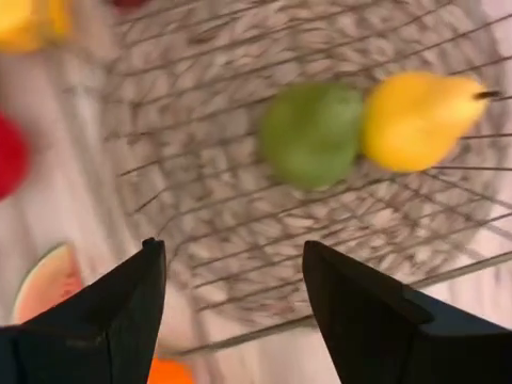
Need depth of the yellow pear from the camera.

23.4 cm

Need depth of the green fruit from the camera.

22.8 cm

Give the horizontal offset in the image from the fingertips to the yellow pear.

13.3 cm to the right

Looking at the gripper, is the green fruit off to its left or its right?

right

